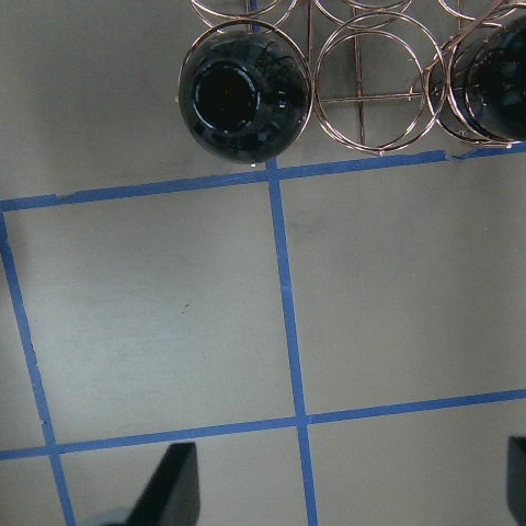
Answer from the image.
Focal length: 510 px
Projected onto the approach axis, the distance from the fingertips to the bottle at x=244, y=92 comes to 39 mm.
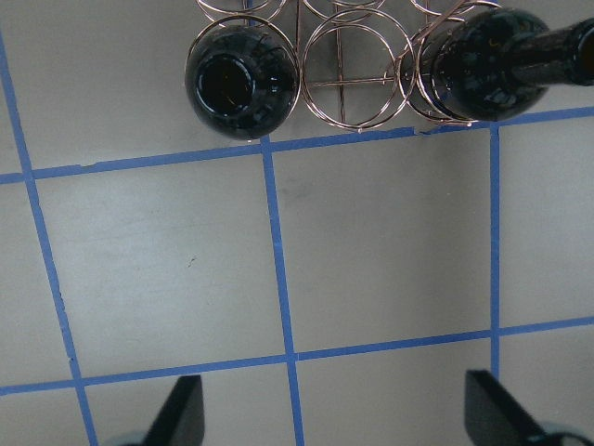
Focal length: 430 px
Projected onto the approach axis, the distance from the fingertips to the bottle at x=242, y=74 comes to 33 mm.
